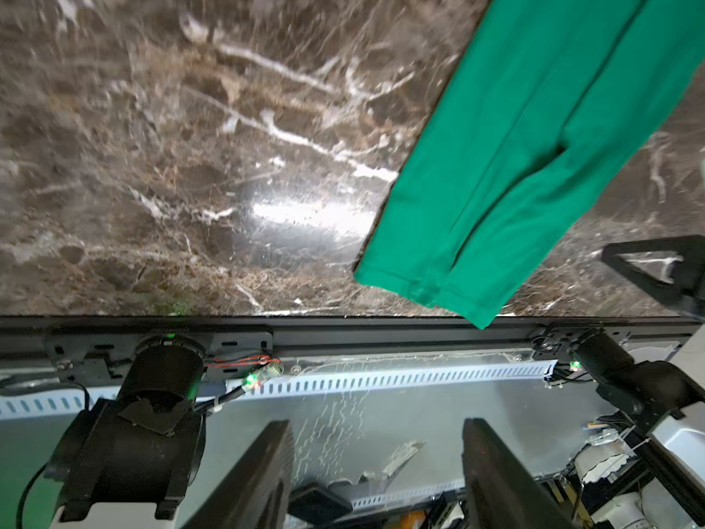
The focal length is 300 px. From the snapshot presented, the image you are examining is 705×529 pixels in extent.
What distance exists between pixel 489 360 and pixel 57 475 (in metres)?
0.47

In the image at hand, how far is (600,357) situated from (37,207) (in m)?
0.68

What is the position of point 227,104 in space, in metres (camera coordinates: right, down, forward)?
(-0.092, -0.112, 0.232)

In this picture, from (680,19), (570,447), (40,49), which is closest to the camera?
(40,49)

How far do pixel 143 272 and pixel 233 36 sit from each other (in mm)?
202

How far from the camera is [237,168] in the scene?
0.842 ft

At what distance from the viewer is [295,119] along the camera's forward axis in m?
0.24

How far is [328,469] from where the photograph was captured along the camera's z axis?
20.70 inches

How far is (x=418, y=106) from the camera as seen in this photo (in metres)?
0.26

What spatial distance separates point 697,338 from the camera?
0.56m

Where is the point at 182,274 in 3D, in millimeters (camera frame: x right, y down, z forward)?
(-159, 9, 296)

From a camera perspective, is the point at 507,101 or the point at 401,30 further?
the point at 507,101

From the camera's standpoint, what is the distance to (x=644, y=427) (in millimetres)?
370

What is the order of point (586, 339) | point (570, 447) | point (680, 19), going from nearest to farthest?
point (680, 19) < point (586, 339) < point (570, 447)

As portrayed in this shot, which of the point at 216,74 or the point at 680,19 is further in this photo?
the point at 680,19

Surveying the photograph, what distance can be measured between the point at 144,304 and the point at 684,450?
0.64m

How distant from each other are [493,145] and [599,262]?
0.27m

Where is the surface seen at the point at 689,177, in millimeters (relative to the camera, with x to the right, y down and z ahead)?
(437, -105, 352)

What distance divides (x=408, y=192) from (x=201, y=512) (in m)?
0.27

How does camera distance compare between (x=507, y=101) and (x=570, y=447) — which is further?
(x=570, y=447)

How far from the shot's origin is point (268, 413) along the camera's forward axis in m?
0.42

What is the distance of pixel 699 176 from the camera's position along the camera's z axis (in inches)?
13.95

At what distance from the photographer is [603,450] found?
0.71 m
